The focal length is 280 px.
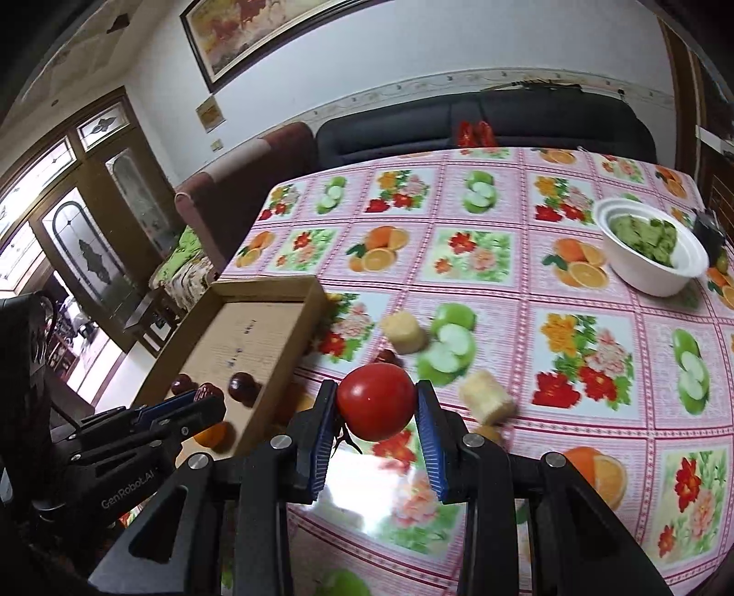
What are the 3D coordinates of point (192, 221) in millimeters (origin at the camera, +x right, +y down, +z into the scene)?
(-891, -459, 1115)

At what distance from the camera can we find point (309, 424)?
0.082 metres

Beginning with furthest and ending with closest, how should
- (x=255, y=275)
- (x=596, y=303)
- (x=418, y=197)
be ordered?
(x=255, y=275), (x=418, y=197), (x=596, y=303)

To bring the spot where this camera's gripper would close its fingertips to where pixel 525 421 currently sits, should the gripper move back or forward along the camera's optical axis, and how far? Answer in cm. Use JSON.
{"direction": "forward", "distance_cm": 4.1}

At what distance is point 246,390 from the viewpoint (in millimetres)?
240

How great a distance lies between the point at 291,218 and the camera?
46.8 cm

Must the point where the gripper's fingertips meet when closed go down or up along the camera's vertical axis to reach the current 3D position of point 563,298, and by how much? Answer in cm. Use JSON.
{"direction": "up", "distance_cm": 5.2}

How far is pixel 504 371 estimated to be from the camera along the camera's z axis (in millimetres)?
202

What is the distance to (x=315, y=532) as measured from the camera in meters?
0.155

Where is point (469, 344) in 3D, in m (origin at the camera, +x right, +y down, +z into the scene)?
(0.081, 0.024, 0.229)

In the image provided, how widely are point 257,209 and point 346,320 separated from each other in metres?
1.354

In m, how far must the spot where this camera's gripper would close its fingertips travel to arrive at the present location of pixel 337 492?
0.107

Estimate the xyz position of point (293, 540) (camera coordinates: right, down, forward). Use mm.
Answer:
(-60, 166, 152)

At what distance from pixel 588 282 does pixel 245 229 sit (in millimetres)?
1482

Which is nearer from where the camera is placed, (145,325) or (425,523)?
(425,523)

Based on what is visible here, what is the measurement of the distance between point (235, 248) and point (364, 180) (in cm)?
112.4

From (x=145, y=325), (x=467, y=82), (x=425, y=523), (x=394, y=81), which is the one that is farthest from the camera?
(x=145, y=325)

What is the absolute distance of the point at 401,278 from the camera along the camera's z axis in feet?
1.013

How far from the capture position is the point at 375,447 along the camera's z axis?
0.634 ft

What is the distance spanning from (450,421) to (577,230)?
326mm

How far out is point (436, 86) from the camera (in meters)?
1.128

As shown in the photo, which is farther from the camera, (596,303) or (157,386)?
(157,386)

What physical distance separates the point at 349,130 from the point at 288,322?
56.41 inches

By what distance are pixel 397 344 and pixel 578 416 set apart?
0.520ft

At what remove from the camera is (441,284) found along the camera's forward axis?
0.933 ft

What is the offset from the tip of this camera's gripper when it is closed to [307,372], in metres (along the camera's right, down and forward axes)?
(-0.065, 0.018, 0.131)
